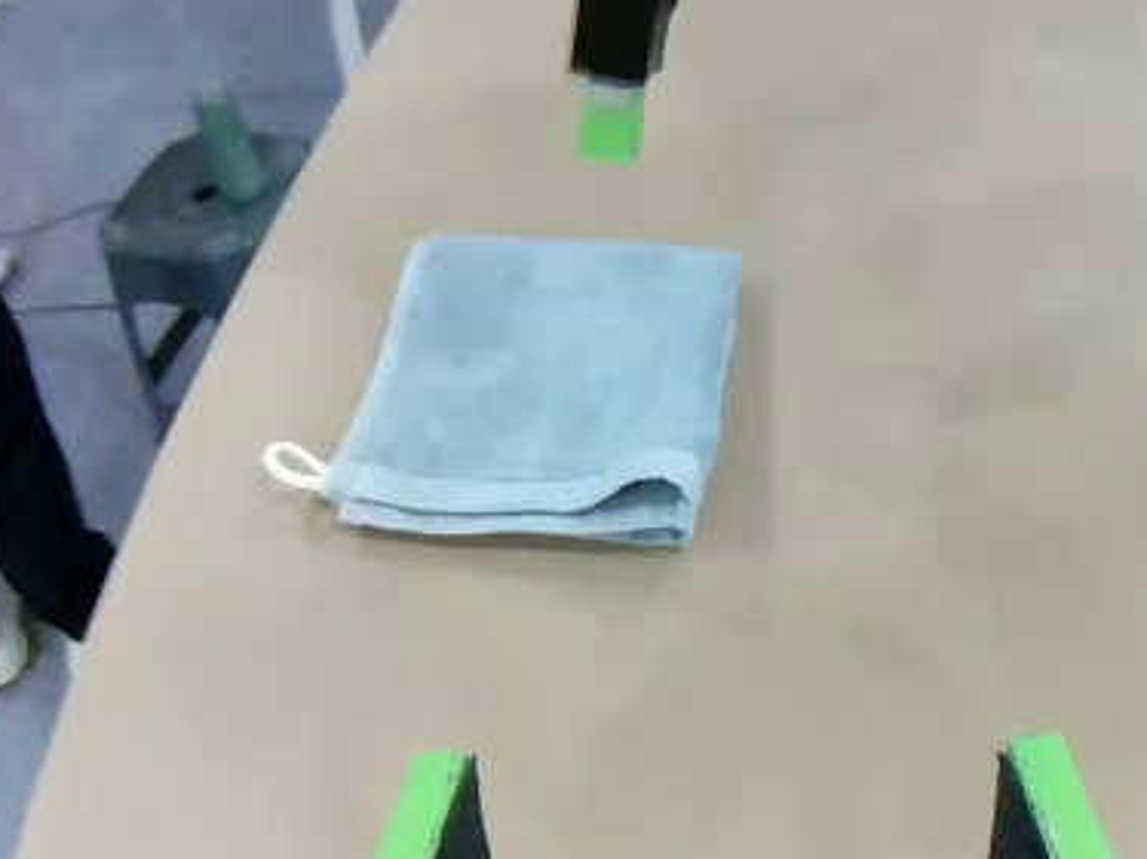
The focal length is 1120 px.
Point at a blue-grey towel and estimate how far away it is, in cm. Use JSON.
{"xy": [541, 397], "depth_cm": 52.0}
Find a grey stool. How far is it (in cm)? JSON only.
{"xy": [179, 250], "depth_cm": 127.2}
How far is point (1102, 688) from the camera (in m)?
0.442
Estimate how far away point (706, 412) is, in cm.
51.3
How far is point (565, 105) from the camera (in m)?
0.672
